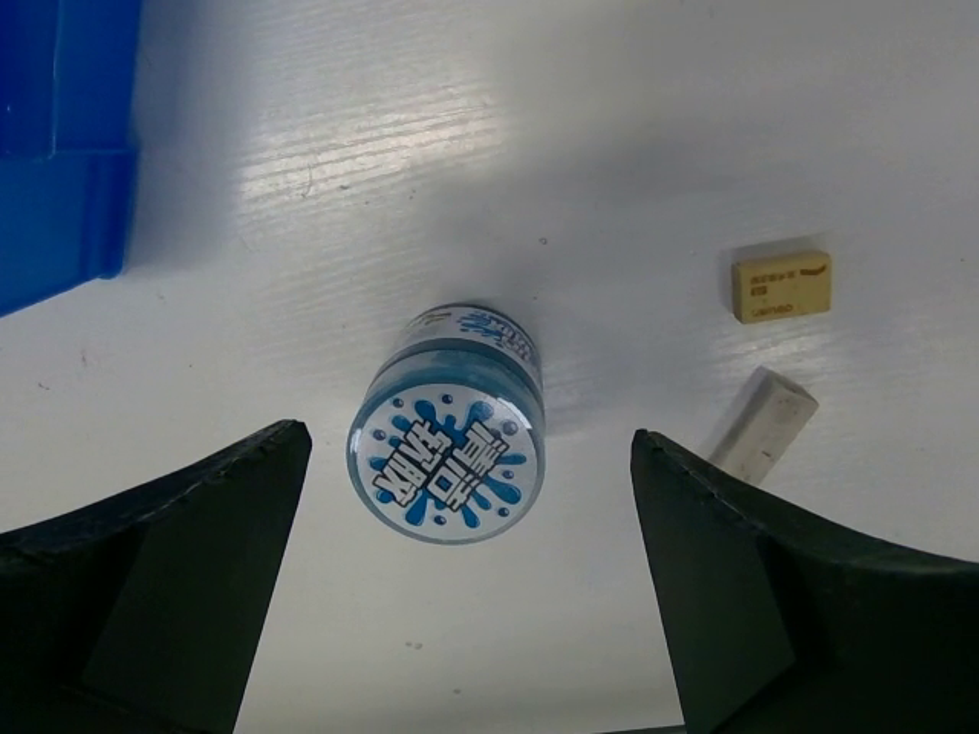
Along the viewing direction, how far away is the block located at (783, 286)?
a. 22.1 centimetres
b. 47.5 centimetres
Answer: a
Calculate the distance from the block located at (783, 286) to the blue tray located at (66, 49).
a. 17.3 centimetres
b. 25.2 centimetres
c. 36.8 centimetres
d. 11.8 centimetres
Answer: b
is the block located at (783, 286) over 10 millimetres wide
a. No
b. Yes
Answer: b
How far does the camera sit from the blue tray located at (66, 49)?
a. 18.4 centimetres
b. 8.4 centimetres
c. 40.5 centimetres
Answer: a
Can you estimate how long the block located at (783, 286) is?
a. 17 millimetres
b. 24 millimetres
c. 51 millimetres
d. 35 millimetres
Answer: d
